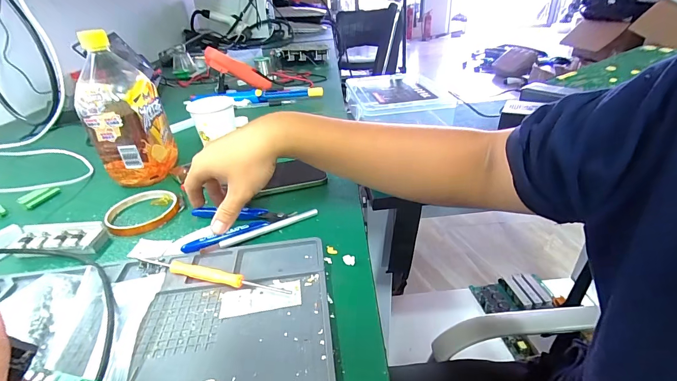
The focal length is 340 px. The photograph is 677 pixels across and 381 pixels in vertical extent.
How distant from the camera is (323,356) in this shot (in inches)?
9.75

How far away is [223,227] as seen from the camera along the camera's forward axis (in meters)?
0.356

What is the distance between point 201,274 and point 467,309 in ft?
2.860

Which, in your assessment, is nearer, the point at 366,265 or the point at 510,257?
the point at 366,265

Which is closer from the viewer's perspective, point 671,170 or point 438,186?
point 671,170

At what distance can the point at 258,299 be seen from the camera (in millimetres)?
299

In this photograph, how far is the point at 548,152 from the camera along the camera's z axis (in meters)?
0.291

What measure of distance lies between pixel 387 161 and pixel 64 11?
1384 mm

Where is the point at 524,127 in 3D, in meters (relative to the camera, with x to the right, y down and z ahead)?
(0.171, -0.058, 0.312)

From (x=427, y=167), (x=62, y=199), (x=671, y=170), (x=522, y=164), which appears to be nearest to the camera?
(x=671, y=170)

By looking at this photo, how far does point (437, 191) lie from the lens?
36.9 cm

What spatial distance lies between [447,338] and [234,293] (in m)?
0.315

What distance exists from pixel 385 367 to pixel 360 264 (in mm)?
104

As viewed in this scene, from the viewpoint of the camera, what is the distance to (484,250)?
144.7 centimetres

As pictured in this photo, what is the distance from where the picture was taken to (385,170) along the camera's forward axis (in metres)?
0.353

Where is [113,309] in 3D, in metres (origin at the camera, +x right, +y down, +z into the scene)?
(-0.196, 0.104, 0.295)

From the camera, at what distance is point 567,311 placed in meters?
0.462

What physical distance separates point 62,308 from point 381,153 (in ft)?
1.067

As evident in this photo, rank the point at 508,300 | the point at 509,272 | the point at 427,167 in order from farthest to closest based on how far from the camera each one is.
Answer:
the point at 509,272 > the point at 508,300 > the point at 427,167

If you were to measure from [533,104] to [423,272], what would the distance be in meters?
0.921

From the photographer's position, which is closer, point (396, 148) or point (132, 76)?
point (396, 148)

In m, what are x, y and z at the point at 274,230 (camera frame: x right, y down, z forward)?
(-0.072, 0.045, 0.377)

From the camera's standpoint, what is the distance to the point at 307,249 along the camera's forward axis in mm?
347
